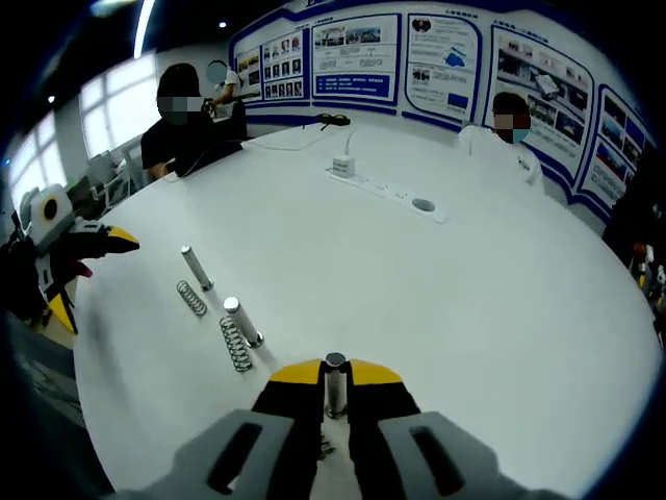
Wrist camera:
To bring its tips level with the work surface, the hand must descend 0.04m.
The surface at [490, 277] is 0.00m above the work surface.
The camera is 0.17m above the work surface.
